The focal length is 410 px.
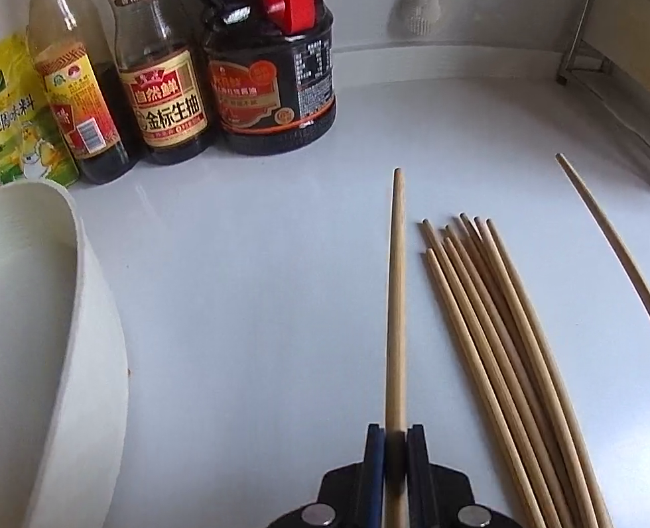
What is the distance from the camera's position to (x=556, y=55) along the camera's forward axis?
38.1cm

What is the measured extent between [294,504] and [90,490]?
100mm

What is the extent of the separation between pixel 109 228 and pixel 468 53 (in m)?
0.382

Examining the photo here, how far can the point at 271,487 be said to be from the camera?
0.176m

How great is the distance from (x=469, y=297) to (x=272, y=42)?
21.4 cm

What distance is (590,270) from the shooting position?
0.237 meters

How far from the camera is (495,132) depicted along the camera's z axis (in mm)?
332

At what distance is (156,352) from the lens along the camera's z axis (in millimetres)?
228

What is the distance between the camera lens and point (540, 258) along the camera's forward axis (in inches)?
9.65

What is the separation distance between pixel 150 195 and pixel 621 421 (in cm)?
37.5

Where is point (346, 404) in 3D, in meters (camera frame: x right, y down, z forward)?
(0.010, 0.072, 0.199)

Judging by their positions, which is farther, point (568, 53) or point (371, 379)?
point (568, 53)

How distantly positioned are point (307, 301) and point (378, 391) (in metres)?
0.069

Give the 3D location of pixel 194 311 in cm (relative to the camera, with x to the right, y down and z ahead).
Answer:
(-8.1, 2.7, 24.3)

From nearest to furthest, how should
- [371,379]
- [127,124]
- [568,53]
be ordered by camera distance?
[371,379] < [127,124] < [568,53]

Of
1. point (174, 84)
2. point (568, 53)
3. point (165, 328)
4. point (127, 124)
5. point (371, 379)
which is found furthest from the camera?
point (568, 53)

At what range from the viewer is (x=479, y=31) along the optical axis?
1.195 ft

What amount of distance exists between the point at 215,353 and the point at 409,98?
0.968ft

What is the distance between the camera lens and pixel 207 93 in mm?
312

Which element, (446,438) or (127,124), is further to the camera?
(127,124)

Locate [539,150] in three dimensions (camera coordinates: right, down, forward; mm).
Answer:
(184, -108, 317)

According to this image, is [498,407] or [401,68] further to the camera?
[401,68]

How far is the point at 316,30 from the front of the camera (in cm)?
25.9
